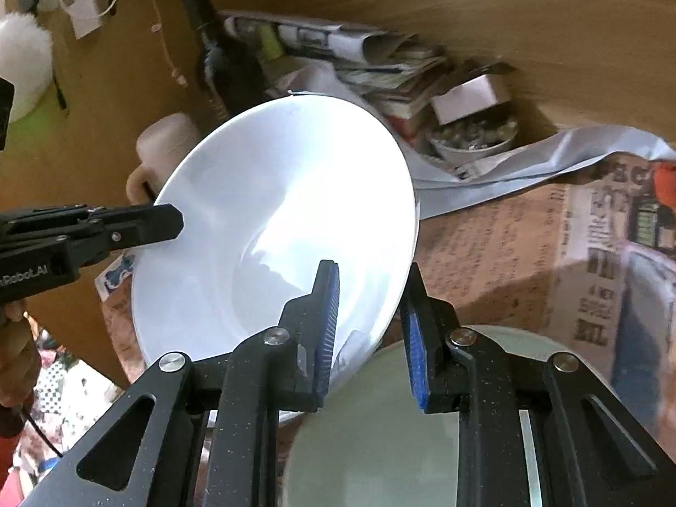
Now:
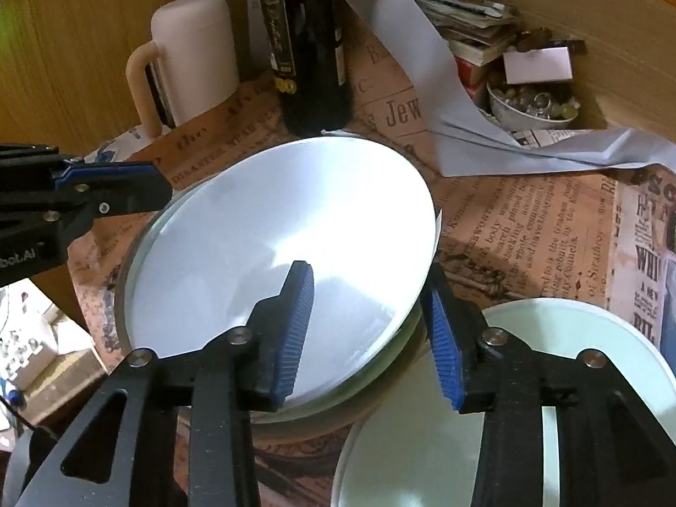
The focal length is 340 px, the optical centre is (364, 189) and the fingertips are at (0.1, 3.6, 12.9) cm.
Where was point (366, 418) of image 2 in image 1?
[304, 434]
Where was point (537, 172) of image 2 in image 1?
[481, 201]
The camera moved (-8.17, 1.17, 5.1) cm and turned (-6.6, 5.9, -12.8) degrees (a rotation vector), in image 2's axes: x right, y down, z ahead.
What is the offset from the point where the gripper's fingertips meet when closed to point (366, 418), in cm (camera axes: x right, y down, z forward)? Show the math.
Same point in image 1: (304, 434)
Lens distortion: too large to triangulate
Depth ≈ 12.0 cm
Right of the camera ≈ 0.1 cm
Down from the camera ≈ 9.6 cm
From the fingertips = (right, down, depth) - fingertips = (0.1, 9.6, 12.0) - (0.1, 3.6, 12.9) = (0.0, 6.0, -0.9) cm
Would closing now pinch that exact spot? no
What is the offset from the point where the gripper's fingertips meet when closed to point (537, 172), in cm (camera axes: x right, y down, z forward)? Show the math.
Same point in image 1: (481, 201)
Lens distortion: too large to triangulate
Depth ≈ 28.4 cm
Right of the camera ≈ 16.0 cm
Down from the camera ≈ -1.6 cm
From the fingertips = (right, down, depth) - fingertips = (16.0, -1.6, 28.4) - (0.1, 3.6, 12.9) = (15.9, -5.2, 15.5) cm
Would closing now pinch that exact spot? no
